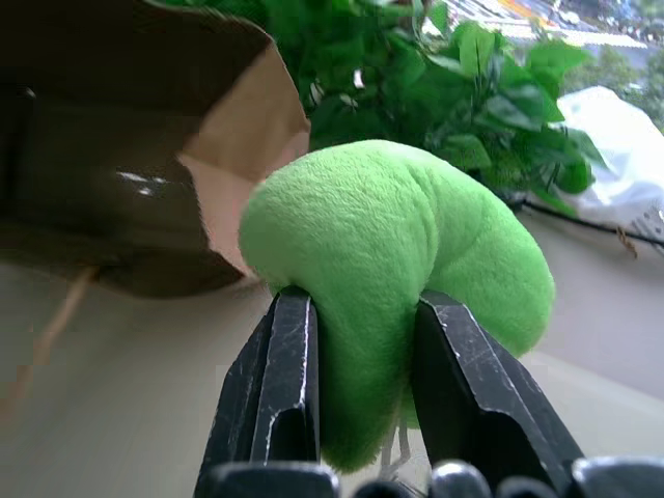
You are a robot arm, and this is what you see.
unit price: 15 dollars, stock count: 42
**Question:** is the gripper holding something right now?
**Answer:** yes, it's got something between its jaws.

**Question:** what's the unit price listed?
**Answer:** 15 dollars

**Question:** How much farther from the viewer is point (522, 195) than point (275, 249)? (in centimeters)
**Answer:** 27.0 cm more distance.

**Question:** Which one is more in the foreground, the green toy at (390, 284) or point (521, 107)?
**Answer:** I'd say the green toy at (390, 284).

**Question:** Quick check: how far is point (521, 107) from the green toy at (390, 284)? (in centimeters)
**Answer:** Approximately 30.8 cm.

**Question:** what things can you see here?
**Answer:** soft green item, gripper jaws, brown cardboard container, green leaves, white plastic

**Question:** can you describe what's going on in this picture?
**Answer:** a dark gripper is holding something soft and fuzzy in bright green over a pale surface. behind it there's an open brown cardboard container, a bunch of green leaves and some white plastic.

